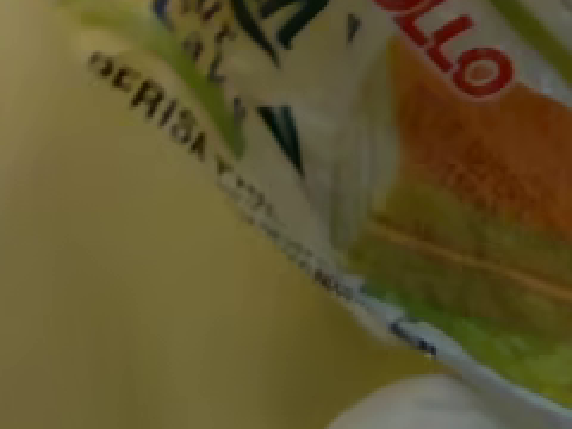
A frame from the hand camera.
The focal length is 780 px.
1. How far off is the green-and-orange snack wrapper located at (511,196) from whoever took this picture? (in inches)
3.7 in
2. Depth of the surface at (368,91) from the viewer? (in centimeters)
9.3 cm
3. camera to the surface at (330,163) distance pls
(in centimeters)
9.2 cm
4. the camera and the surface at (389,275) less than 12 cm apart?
yes
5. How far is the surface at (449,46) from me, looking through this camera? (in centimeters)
9.2 cm
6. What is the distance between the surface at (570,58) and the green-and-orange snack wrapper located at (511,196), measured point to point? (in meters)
0.018 m
